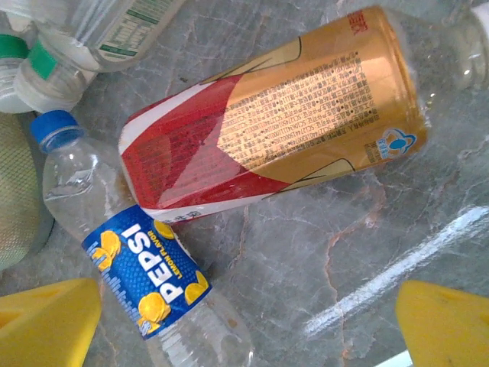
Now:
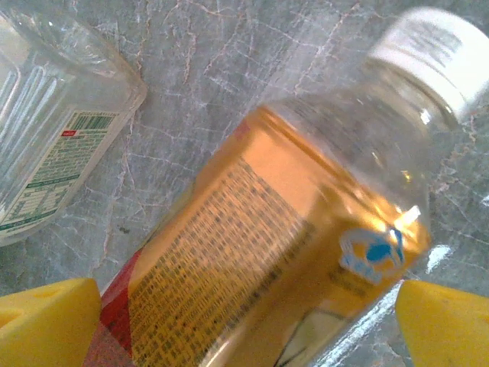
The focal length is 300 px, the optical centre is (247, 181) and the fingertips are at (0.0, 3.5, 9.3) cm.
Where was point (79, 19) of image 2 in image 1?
out of view
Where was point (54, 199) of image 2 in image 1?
[138, 38]
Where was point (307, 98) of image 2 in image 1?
out of view
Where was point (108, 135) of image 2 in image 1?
out of view
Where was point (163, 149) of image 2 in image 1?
[223, 10]
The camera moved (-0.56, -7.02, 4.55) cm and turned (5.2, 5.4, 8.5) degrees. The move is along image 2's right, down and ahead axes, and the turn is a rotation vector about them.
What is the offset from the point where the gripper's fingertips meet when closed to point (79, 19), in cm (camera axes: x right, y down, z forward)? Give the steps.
Match in image 1: out of view, so can't triangulate
Estimated depth ≈ 15.1 cm
Right of the camera ≈ -8.6 cm
Down from the camera ≈ -8.2 cm
Offset = (right, down, depth) - fingertips = (-8.6, -8.2, 15.1) - (0.0, 3.5, 9.3) = (-8.6, -11.7, 5.8) cm
Between the fingers? no
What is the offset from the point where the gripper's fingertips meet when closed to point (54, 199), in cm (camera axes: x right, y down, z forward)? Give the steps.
Match in image 1: (138, 38)
Lens distortion: small
With the camera's turn undone = (138, 38) rotated by (-5.2, -5.4, -8.5) degrees = (91, 84)
Parallax in y = 84 - 199 = -115 px
Pixels from centre = 84 - 181 = -97 px
Depth = (focal length * move down - pixels from centre * move ahead) / parallax = (300 * (-7.02) - (-97) * 4.55) / (-115) = (-2106 - (-441.35)) / (-115) = -1664.65 / (-115) = 14.5 cm
Right of the camera ≈ -9.5 cm
Down from the camera ≈ 0.9 cm
Offset = (right, down, depth) - fingertips = (-9.5, 0.9, 14.5) - (0.0, 3.5, 9.3) = (-9.5, -2.6, 5.2) cm
Between the fingers? no
